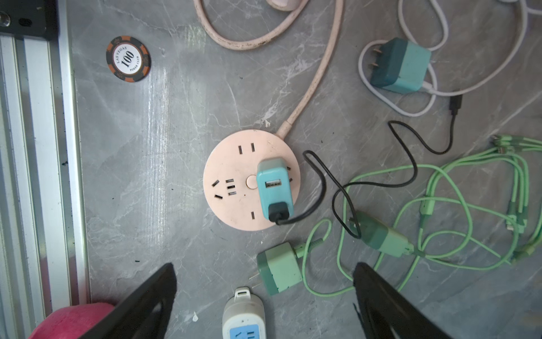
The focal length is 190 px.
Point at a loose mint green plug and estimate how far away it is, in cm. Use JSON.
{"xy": [280, 271], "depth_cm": 21.8}
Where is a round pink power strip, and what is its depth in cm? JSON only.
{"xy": [234, 182], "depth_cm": 19.3}
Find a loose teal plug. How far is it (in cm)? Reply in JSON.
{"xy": [401, 67], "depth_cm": 19.4}
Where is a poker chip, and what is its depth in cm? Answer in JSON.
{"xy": [128, 58], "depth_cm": 18.8}
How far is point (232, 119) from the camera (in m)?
0.210
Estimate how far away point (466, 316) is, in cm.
29.7
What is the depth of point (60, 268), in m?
0.218
